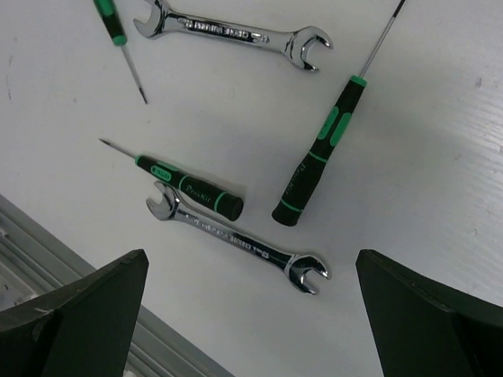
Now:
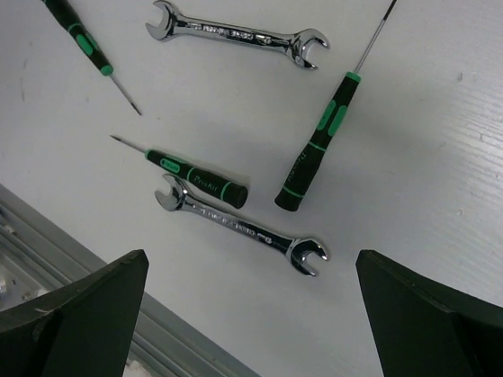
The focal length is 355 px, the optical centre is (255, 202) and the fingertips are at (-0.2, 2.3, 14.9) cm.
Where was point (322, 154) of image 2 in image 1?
[323, 166]
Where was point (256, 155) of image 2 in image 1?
[253, 163]
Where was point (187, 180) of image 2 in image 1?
[179, 189]
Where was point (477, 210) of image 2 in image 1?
[494, 231]
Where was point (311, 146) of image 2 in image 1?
[311, 156]
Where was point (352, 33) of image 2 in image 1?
[357, 31]
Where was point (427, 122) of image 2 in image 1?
[441, 132]
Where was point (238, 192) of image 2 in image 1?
[233, 204]
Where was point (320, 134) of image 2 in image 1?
[321, 144]
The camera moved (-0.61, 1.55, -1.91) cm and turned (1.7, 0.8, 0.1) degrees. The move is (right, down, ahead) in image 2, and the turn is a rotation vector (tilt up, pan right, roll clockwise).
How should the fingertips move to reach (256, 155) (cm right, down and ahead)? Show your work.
Same point in image 1: (253, 163)
Lens distortion: small
With the camera's turn undone = (253, 163) rotated by (-1.7, -0.8, -0.1) degrees = (248, 174)
Shift in y = 174 - 155 = 19 px
Pixels from centre = 174 - 202 = -28 px
Depth = (focal length × move down - pixels from centre × move ahead) / shift = (355 × 1.55 - (-28) × (-1.91)) / 19 = (550.25 - 53.48) / 19 = 496.77 / 19 = 26.1 cm
Right of the camera = (x - centre x) × depth / focal length = (256 - 255) × 26.1 / 355 = 0.1 cm
Down from the camera = (y - centre y) × depth / focal length = (155 - 202) × 26.1 / 355 = -3.5 cm
Offset = (right, down, depth) - fingertips = (0.1, -3.5, 26.1) - (-0.2, 2.3, 14.9) = (0.3, -5.8, 11.2) cm
If I closed now, would that point be between the fingertips? no
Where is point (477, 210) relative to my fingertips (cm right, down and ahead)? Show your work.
Same point in image 1: (494, 231)
Lens distortion: small
With the camera's turn undone = (494, 231) rotated by (-1.7, -0.8, -0.1) degrees = (488, 241)
Shift in y = 241 - 210 = 31 px
Pixels from centre = 241 - 202 = 39 px
Depth = (focal length × move down - pixels from centre × move ahead) / shift = (355 × 1.55 - 39 × (-1.91)) / 31 = (550.25 - (-74.49)) / 31 = 624.74 / 31 = 20.2 cm
Right of the camera = (x - centre x) × depth / focal length = (477 - 255) × 20.2 / 355 = 12.6 cm
Down from the camera = (y - centre y) × depth / focal length = (210 - 202) × 20.2 / 355 = 0.5 cm
Offset = (right, down, depth) - fingertips = (12.6, 0.5, 20.2) - (-0.2, 2.3, 14.9) = (12.8, -1.8, 5.3) cm
If I closed now, would that point be between the fingertips? no
